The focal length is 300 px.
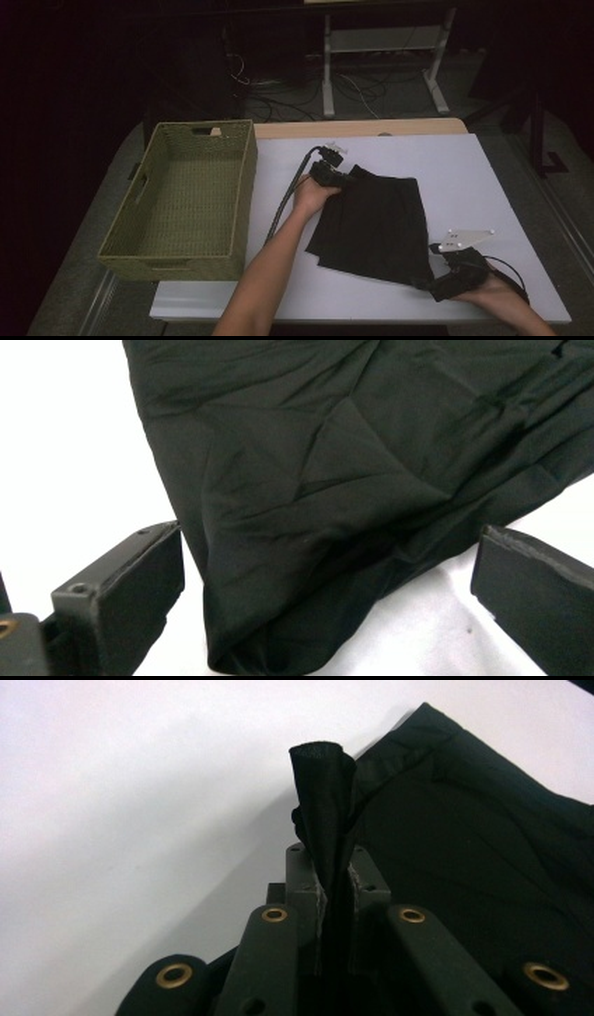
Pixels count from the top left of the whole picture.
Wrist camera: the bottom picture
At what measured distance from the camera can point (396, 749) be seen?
0.615 ft

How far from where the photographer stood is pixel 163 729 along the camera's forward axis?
14.8 centimetres

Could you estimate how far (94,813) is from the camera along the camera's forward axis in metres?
0.12

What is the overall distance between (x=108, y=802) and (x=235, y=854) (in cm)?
5.6

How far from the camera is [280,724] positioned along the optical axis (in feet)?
0.56

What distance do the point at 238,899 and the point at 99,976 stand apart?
50 mm

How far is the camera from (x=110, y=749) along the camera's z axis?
136 millimetres

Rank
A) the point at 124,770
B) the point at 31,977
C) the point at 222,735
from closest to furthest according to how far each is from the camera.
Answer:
1. the point at 31,977
2. the point at 124,770
3. the point at 222,735

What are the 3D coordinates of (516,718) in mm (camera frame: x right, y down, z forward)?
(176, -103, 239)

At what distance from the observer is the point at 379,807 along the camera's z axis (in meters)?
0.17

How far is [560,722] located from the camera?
25.3 centimetres

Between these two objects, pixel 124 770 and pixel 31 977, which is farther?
pixel 124 770

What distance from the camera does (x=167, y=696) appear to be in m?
0.16

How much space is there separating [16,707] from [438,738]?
22.8 centimetres

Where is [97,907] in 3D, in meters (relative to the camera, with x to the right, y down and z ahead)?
(-0.068, 0.021, 0.104)

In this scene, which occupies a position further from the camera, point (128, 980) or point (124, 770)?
point (124, 770)

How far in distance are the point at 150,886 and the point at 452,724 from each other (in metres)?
0.22

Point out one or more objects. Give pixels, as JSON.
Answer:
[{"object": "black cloth", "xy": [322, 807]}]
